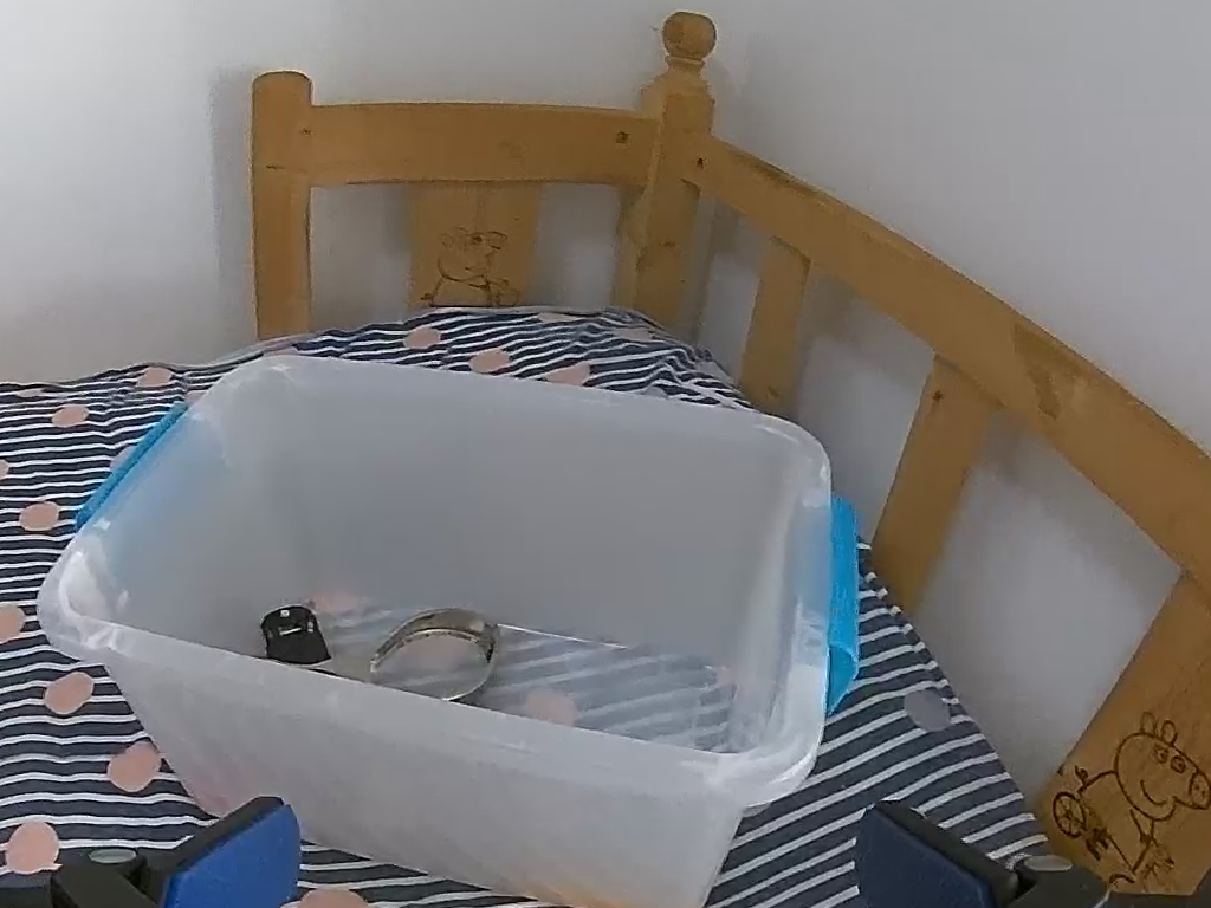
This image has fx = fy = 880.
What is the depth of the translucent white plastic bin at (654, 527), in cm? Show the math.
Real size ≈ 20.4 cm
Opposite edges: (404, 864), (469, 374)
Apparent size = √((469 − 404)² + (864 − 374)²) = 494 px
Depth = focal length × real size / apparent size = 880 × 20.4 / 494 = 36.3 cm
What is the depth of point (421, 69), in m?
0.547
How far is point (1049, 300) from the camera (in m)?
0.346
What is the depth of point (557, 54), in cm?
56.4
